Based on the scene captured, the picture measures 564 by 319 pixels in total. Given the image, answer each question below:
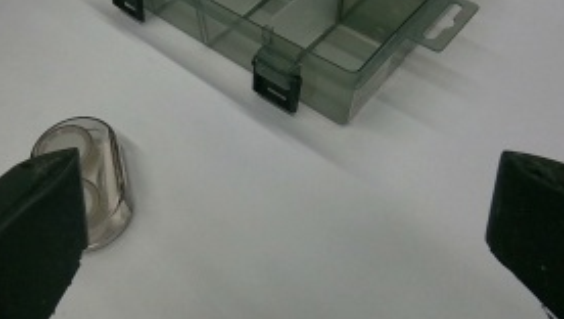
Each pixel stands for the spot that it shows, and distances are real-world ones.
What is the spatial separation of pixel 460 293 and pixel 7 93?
0.823ft

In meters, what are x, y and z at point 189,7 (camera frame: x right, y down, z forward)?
(-0.052, -0.084, 0.239)

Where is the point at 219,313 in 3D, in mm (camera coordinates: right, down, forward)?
(-25, 61, 178)

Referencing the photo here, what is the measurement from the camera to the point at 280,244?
0.638ft

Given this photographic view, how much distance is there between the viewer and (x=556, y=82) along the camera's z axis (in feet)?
0.803

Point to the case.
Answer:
(90, 180)

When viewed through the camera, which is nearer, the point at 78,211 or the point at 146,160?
the point at 78,211

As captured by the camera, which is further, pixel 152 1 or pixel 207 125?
pixel 152 1

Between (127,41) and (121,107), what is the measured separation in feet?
0.171

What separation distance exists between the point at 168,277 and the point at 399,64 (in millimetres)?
162

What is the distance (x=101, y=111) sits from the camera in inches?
9.16

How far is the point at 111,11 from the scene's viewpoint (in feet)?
0.907

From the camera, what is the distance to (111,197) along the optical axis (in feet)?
0.615

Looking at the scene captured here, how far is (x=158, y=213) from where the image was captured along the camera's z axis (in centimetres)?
20.1

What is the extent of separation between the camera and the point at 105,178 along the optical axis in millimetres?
192

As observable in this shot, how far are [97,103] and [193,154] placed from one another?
0.066 meters

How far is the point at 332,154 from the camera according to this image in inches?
8.64
